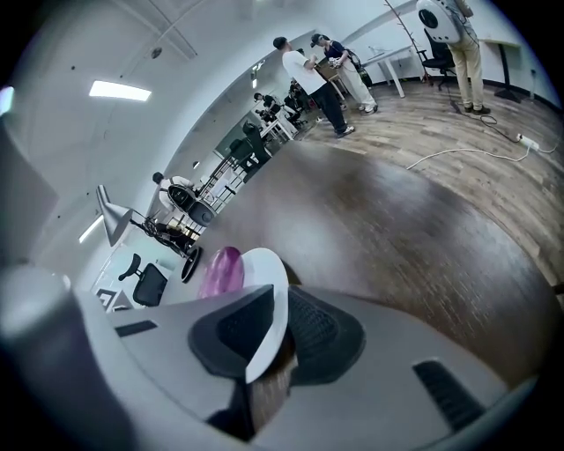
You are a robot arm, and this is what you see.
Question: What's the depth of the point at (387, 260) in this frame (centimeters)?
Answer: 8.0 centimeters

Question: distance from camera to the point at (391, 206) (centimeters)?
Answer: 9.7 centimeters

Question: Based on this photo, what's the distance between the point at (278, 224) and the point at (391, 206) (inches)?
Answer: 5.8 inches

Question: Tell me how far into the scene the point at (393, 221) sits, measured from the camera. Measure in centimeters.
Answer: 9.1 centimeters

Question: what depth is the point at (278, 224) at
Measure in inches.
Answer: 8.0 inches

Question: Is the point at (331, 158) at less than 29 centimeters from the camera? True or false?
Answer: True

